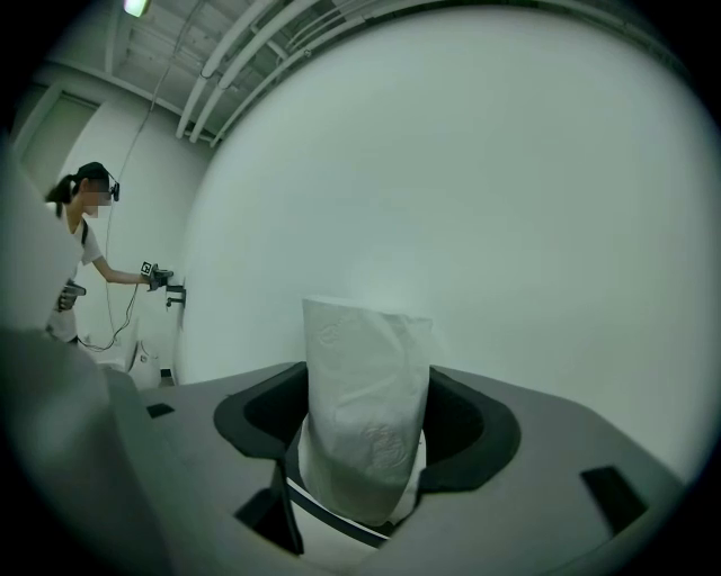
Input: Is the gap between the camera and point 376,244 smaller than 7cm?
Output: No
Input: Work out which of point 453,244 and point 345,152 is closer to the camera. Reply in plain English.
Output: Measured from the camera, the closer of point 453,244 and point 345,152 is point 453,244.
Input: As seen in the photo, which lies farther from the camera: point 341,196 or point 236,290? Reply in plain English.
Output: Of the pair point 341,196 and point 236,290, the one farther out is point 236,290.
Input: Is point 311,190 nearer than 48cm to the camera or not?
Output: Yes
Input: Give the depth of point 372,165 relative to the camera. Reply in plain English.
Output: The estimated depth of point 372,165 from the camera is 19.3cm.
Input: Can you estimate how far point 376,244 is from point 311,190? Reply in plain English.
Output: The Euclidean distance from point 311,190 to point 376,244 measures 15.2cm.
